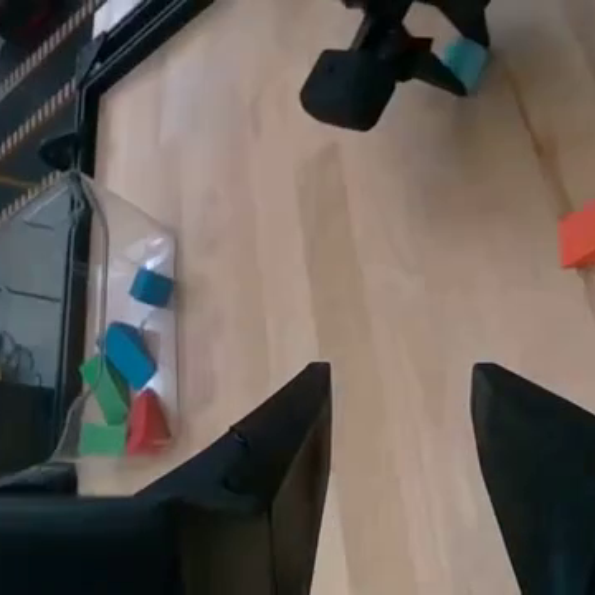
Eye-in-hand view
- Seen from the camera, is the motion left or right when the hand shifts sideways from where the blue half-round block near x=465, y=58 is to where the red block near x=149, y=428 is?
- left
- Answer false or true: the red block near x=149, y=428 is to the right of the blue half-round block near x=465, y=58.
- false
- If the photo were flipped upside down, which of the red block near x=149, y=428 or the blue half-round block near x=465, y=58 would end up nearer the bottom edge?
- the blue half-round block
